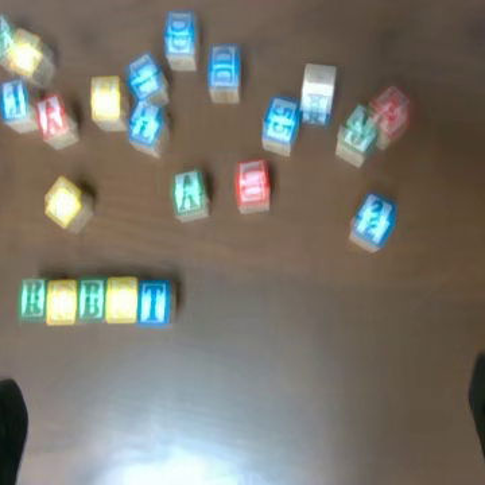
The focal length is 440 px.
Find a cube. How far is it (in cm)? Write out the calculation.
Pixel: (373, 222)
Edge pixels: (358, 213), (389, 231)
Size in the image = √((389 - 358)² + (231 - 213)²) = 36 px
Real size ≈ 3.3 cm
Distance = focal length · real size / size in the image = 440 · 3.3 / 36 = 40.3 cm
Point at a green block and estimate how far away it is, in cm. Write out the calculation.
Pixel: (92, 284)
Edge pixels: (92, 278), (92, 321)
Size in the image = 321 - 278 = 43 px
Real size ≈ 4.1 cm
Distance = focal length · real size / size in the image = 440 · 4.1 / 43 = 42.0 cm
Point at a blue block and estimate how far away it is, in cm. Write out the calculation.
Pixel: (154, 290)
Edge pixels: (154, 326), (156, 281)
Size in the image = √((156 - 154)² + (326 - 281)²) = 45 px
Real size ≈ 4.3 cm
Distance = focal length · real size / size in the image = 440 · 4.3 / 45 = 42.0 cm
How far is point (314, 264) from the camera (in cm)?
43.2
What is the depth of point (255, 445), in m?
0.412
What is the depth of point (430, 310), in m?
0.413
